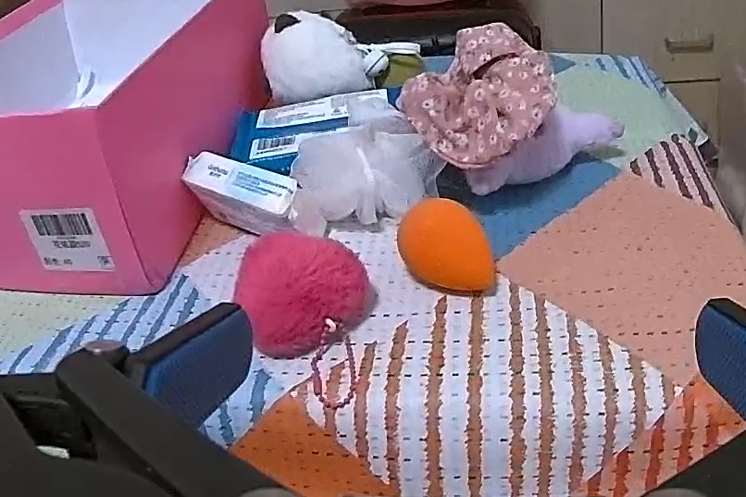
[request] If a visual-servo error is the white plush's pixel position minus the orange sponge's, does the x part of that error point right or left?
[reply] left
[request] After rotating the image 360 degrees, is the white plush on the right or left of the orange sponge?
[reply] left
